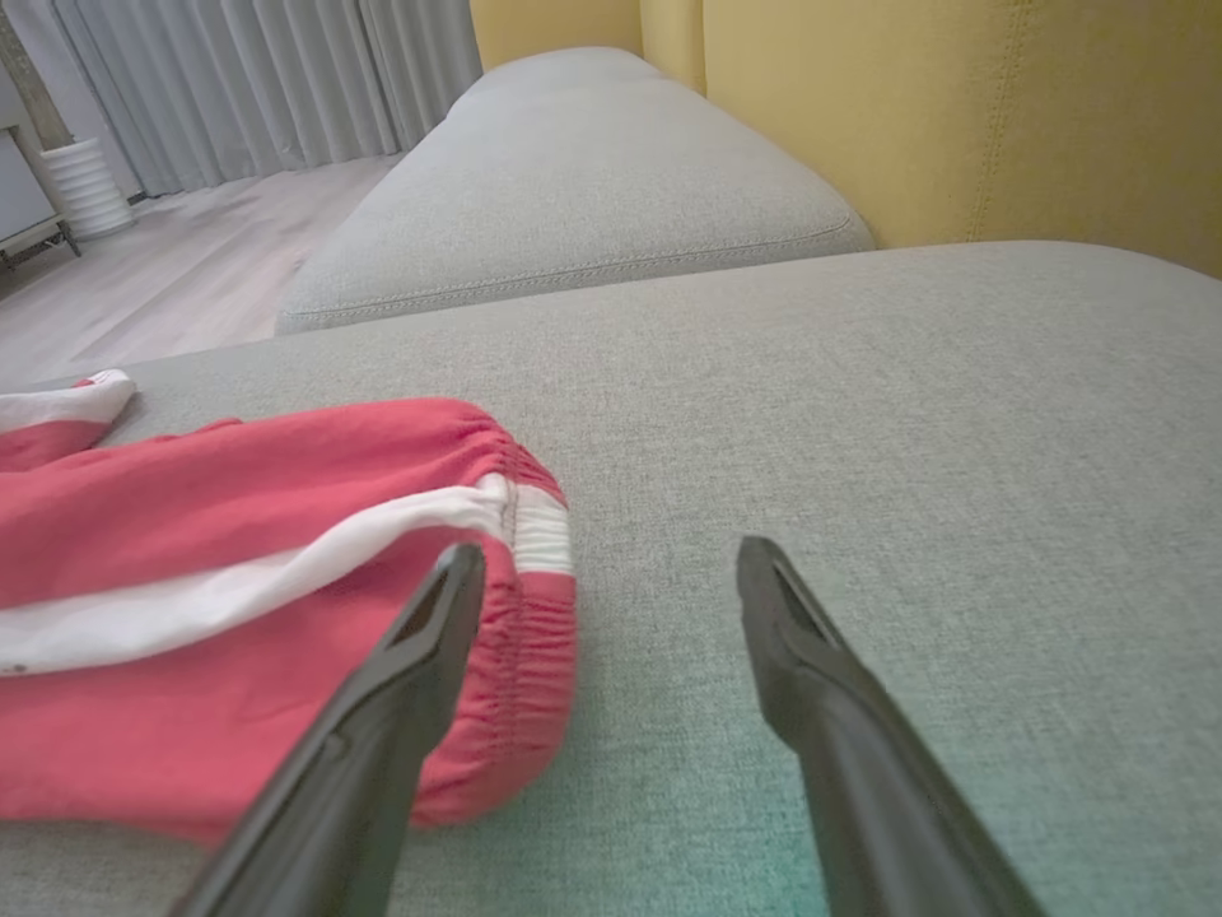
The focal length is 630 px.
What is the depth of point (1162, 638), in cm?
14.4
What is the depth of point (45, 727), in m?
0.135
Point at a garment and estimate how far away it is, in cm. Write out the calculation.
Location: (88, 615)
Opposite edges: (162, 828), (192, 433)
Apparent size = √((192 − 162)² + (828 − 433)²) = 396 px
Actual size ≈ 8.6 cm
Depth = focal length × actual size / apparent size = 630 × 8.6 / 396 = 13.7 cm
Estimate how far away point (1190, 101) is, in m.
0.395
